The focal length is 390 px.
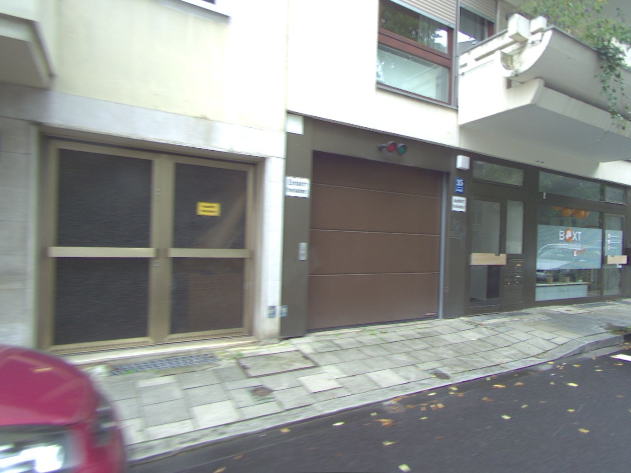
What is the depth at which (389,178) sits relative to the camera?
244 inches

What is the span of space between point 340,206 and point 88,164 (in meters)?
3.15

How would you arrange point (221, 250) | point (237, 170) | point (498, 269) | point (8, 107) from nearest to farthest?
point (8, 107), point (221, 250), point (237, 170), point (498, 269)

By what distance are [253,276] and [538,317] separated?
507cm

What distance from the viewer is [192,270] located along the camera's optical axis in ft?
16.0

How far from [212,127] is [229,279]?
5.92ft

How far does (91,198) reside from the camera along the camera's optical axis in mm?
4305

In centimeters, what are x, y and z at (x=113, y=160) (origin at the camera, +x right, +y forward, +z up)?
(-218, 439, 80)

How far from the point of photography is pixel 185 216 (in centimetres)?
481

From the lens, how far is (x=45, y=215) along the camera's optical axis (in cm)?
413

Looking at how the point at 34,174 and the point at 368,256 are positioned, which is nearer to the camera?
the point at 34,174

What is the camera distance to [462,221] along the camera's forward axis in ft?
21.7

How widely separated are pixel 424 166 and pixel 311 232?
7.57ft

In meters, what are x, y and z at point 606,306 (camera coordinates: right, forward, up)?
(6.21, 7.86, -1.44)

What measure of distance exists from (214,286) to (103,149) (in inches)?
75.2

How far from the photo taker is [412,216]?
6.37 metres

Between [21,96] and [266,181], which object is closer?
[21,96]

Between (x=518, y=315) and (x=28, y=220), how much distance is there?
7.11 meters

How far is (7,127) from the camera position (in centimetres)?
374

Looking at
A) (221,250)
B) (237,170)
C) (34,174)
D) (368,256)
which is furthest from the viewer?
(368,256)

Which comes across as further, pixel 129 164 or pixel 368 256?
pixel 368 256

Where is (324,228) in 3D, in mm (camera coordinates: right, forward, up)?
(137, 5650, 114)

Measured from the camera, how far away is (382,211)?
608cm
